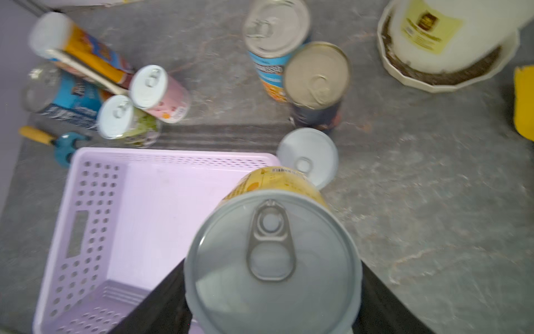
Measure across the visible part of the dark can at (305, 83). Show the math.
Real size ≈ 6.7 cm
Opposite edges: (283, 79), (345, 91)
Size in pixels = √((345 - 283)² + (91 - 79)²) = 63 px
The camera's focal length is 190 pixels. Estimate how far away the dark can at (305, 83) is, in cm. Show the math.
Distance from the camera = focal length · real size / size in pixels = 190 · 6.7 / 63 = 20.2 cm
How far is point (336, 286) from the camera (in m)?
0.08
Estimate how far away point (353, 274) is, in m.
0.08
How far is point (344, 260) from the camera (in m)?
0.08
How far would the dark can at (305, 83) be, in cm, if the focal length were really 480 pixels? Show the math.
Distance from the camera = focal length · real size / size in pixels = 480 · 6.7 / 63 = 51.0 cm
